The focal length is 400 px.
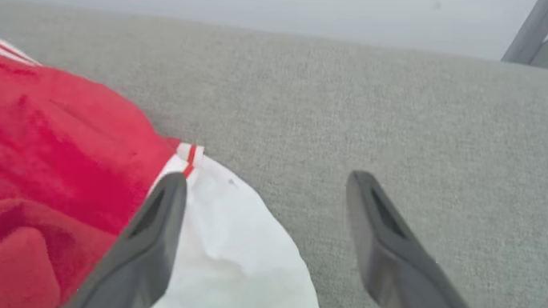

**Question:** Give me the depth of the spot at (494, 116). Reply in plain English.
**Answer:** That's 12.0 in.

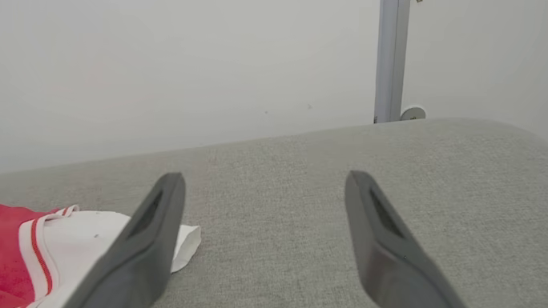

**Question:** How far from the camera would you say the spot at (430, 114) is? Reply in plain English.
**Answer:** The camera is 27.3 in from the spot at (430, 114).

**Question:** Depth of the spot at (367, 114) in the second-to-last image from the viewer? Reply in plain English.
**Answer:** Around 11.7 in.

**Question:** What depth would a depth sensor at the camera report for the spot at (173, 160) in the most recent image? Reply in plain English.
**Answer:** It's about 15.9 in away.

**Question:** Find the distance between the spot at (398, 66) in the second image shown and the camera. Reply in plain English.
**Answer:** The camera is 24.7 in from the spot at (398, 66) in the second image shown.

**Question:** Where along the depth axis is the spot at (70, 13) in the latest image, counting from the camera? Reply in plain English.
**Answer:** Approximately 18.6 in.

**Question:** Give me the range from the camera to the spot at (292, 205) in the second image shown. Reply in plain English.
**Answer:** 13.0 in, roughly.

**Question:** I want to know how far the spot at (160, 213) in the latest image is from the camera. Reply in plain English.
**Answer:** Estimated at 3.6 in.

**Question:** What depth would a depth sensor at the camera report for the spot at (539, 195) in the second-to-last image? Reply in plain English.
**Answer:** 10.5 in, roughly.

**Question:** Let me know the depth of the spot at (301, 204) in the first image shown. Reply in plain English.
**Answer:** Depth: 9.9 in.

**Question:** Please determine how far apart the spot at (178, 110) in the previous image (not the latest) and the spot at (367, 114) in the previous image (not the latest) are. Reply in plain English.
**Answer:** approx 5.5 in

